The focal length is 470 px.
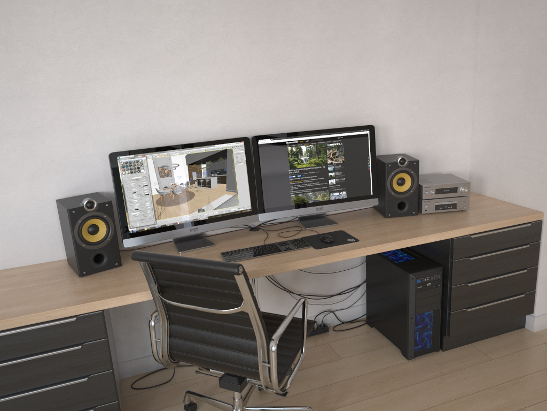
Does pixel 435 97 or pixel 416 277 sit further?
pixel 435 97

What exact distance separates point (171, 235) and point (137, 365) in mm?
842

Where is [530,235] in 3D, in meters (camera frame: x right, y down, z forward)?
(1.46, 0.17, 2.69)

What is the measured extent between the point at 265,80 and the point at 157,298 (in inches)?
51.6

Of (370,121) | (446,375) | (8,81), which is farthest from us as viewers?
(370,121)

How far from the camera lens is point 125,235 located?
230cm

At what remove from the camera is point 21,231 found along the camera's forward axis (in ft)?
7.60

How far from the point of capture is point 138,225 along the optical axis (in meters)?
2.32

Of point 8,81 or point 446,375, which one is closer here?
point 8,81

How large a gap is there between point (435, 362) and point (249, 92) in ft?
5.91

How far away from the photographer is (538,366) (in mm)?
2541

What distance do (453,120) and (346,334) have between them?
1525 mm

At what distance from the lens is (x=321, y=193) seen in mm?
2656

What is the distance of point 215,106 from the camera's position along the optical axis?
250 cm

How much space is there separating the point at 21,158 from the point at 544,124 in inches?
107

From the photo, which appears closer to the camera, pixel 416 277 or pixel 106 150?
pixel 106 150

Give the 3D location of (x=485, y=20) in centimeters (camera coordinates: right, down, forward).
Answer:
(129, -112, 288)

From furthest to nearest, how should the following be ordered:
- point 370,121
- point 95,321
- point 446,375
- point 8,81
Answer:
point 370,121 → point 446,375 → point 8,81 → point 95,321

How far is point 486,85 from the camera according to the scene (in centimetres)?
294

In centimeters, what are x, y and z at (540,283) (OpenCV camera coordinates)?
(158, 46, 280)

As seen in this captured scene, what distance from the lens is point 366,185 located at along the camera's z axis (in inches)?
107

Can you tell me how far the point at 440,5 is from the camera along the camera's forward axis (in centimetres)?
282

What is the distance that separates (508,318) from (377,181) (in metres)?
1.12
